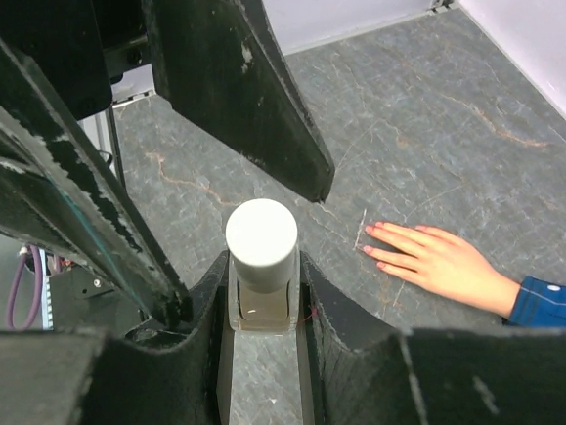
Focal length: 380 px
Is it the spot at (521,115) or the spot at (4,284) that's farther from the camera? -> The spot at (521,115)
Is the blue plaid sleeve seen at (551,302) further back in the scene than the spot at (32,92)? Write 1 for yes and 0 for no. -> 1
Identify the one closer to the camera: the white cap seen at (262,233) or the spot at (91,44). -> The white cap seen at (262,233)
Do you think the spot at (220,132) or the spot at (110,315) is closer to the camera? -> The spot at (220,132)
How far away from the viewer does the spot at (144,164) sit? -> Approx. 60.8 centimetres
